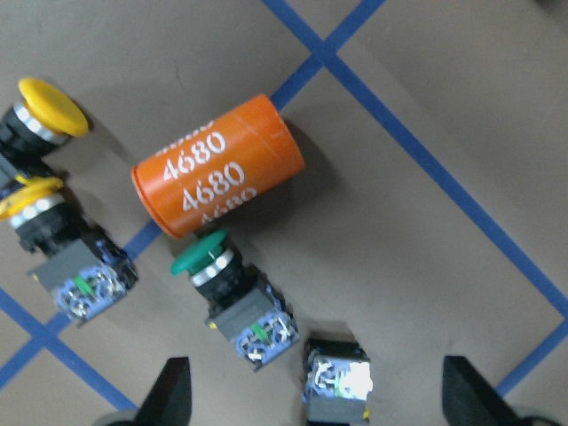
Moving the yellow cap at pixel 48,104 over to the orange cylinder requires a horizontal shift in the frame to the right.
The displacement taking the green-capped button at pixel 208,248 to the orange cylinder at pixel 240,155, expressed in the camera's left/right, up/down and forward/back, is 1.8 cm right, 4.7 cm up and 1.4 cm back.
Considering only the image's vertical axis, the way the yellow cap at pixel 48,104 lies from the green-capped button is up.
